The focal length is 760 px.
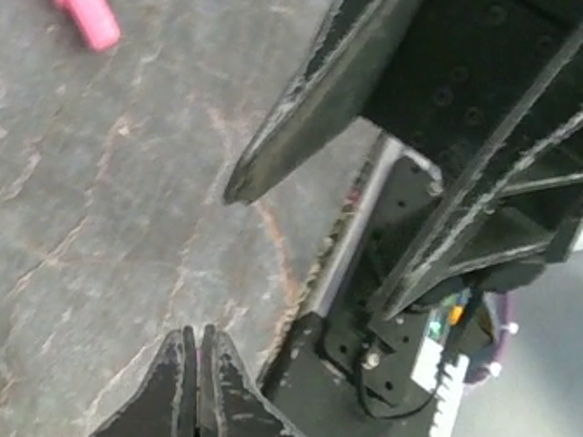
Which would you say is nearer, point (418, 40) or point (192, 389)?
point (192, 389)

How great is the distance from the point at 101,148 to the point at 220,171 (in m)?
0.083

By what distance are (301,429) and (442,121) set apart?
27.3 cm

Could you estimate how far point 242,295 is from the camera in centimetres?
46.4

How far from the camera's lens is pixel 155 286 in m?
0.429

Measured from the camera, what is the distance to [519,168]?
16.9 cm

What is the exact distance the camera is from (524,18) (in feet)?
0.665

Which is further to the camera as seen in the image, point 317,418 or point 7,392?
point 317,418

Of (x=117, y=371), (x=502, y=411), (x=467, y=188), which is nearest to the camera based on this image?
(x=467, y=188)

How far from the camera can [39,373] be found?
1.203 ft

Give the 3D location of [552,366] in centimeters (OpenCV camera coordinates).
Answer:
(20.3, 11.7, 61.1)

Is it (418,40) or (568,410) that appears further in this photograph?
(568,410)

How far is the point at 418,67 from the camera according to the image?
0.219 m

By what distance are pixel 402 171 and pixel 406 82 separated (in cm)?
36.6

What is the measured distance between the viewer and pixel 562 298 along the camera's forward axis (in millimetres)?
655

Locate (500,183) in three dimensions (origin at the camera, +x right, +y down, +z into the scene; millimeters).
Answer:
(44, -7, 168)

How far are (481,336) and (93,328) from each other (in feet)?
0.986

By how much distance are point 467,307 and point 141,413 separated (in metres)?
0.493

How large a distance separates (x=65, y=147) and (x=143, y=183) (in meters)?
0.052

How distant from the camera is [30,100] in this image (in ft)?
1.414

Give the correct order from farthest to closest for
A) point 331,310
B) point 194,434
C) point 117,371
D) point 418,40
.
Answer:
point 331,310 → point 117,371 → point 418,40 → point 194,434

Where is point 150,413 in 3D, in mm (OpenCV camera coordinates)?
(-19, 26, 97)

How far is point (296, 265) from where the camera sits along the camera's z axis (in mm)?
500
